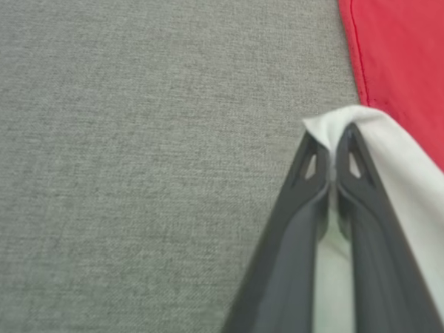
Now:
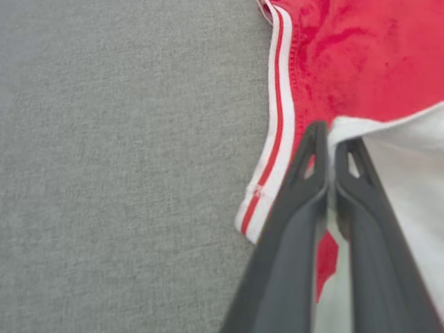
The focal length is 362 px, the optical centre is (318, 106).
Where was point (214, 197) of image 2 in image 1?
[113, 252]
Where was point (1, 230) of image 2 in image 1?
out of view
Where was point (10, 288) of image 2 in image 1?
out of view
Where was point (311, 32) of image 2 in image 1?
moved
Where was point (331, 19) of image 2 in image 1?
moved
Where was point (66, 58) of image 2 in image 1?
out of view
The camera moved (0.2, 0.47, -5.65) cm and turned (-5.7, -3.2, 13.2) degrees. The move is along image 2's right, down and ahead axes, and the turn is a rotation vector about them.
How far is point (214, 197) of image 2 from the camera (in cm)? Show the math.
In image 1: (113, 252)
Lens distortion: small
Corrected for the turn = (113, 252) rotated by (5.7, 3.2, -13.2) degrees = (178, 246)
Disparity in y = 246 - 197 = 49 px
Pixels from centre = 246 - 106 = 140 px
Depth = (focal length · move down - pixels from centre · move ahead) / disparity = (362 · 0.47 - 140 · (-5.65)) / 49 = (170.14 - (-791)) / 49 = 961.14 / 49 = 19.6 cm
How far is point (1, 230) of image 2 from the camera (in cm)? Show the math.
In image 1: out of view, so can't triangulate
Depth by eye ≈ 18.2 cm
